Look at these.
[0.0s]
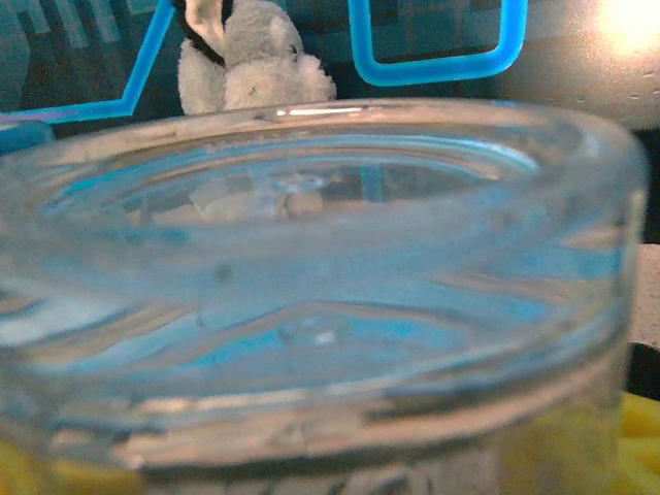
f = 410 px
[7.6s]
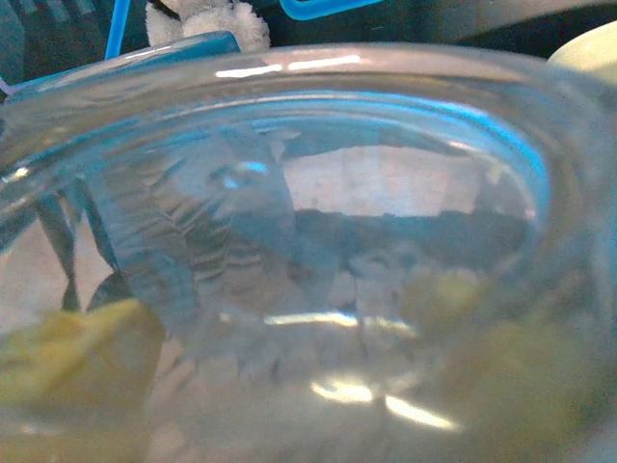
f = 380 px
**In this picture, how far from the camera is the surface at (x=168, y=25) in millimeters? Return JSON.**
{"value_mm": 344}

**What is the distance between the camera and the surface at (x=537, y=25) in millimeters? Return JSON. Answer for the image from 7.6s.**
{"value_mm": 362}

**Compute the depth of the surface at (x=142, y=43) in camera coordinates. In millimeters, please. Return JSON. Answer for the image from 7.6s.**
{"value_mm": 474}

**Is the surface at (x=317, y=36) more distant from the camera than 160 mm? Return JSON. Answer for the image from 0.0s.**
{"value": true}

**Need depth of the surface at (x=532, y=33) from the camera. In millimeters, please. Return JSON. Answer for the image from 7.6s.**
{"value_mm": 366}

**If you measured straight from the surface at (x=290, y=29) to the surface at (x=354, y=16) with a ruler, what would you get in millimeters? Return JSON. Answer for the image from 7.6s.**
{"value_mm": 72}

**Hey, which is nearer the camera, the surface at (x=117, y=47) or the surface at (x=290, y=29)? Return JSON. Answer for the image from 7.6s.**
{"value": "surface at (x=290, y=29)"}

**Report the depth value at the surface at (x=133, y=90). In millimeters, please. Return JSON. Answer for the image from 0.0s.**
{"value_mm": 418}

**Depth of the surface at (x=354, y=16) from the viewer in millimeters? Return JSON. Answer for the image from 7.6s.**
{"value_mm": 398}

